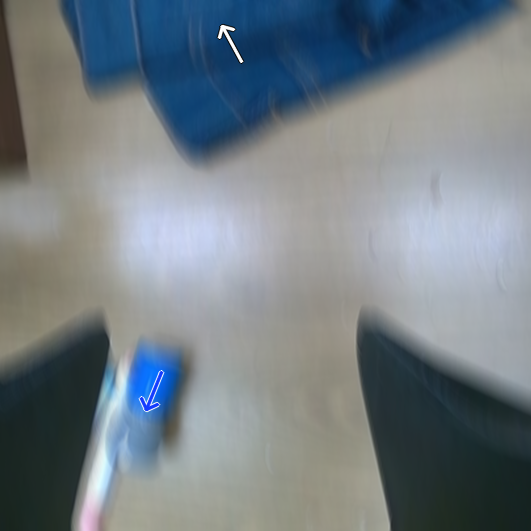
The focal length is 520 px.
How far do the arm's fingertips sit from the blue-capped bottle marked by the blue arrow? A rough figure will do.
approximately 7 in

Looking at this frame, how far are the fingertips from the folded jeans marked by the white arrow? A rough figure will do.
approximately 9 in

